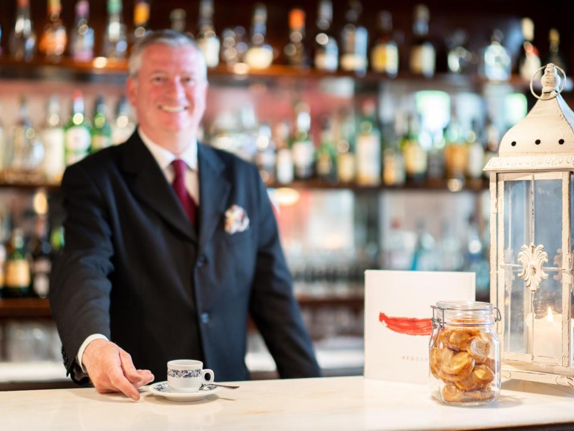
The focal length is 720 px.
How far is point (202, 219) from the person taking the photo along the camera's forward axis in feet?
6.44

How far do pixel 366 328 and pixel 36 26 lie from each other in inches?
90.7

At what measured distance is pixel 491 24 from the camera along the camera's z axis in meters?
3.64

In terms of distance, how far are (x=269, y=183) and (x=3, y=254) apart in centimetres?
114

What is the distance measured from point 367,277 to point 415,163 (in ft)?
6.23

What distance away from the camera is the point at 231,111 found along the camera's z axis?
3378 millimetres

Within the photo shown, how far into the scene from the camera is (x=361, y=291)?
10.9 ft

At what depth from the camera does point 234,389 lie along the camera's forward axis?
1.39m

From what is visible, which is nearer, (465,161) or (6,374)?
(6,374)

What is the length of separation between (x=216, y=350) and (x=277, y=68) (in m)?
1.56

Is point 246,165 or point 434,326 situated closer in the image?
point 434,326

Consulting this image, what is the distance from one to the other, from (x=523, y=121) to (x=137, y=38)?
7.10 feet

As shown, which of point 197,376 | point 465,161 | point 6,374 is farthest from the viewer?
point 465,161

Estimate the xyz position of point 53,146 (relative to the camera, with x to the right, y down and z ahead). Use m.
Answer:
(-0.98, -0.29, 3.02)

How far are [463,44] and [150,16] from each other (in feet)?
4.94

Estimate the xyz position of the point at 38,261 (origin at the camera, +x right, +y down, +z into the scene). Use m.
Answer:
(-1.04, 0.19, 3.02)

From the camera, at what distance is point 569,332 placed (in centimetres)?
132

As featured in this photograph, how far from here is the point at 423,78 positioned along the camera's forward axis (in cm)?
325

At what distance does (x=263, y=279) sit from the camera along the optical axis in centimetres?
212

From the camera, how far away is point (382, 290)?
1.50 m

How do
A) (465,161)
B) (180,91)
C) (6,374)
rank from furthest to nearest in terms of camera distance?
(465,161)
(6,374)
(180,91)

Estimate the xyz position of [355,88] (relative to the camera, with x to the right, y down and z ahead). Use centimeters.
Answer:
(32, -60, 339)

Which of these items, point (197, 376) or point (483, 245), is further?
point (483, 245)
